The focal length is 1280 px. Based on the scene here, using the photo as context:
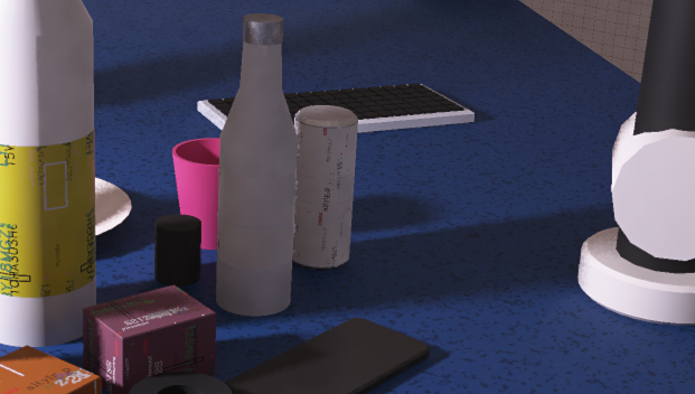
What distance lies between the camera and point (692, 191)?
3.285 ft

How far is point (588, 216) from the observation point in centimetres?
125.4

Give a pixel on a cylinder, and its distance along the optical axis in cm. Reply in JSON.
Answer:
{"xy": [177, 250], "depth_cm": 103.5}

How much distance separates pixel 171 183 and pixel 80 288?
345 millimetres

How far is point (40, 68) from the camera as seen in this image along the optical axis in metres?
0.863

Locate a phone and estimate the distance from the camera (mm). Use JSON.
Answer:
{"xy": [327, 372], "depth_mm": 908}

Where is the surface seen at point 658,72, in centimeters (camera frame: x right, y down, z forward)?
(24.4, -9.8, 100.5)

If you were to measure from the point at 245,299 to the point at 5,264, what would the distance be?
18.9 cm

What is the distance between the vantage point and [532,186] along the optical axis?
52.27 inches

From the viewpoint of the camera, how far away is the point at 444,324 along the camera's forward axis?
3.316ft

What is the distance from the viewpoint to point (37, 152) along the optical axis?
34.74 inches

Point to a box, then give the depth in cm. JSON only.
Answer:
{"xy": [148, 338], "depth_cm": 86.1}

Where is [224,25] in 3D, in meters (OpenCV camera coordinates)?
(-0.185, -0.259, 1.925)

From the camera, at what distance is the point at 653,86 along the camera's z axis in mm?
1012

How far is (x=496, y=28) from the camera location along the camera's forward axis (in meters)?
2.012

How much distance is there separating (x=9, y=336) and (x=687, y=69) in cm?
55.0
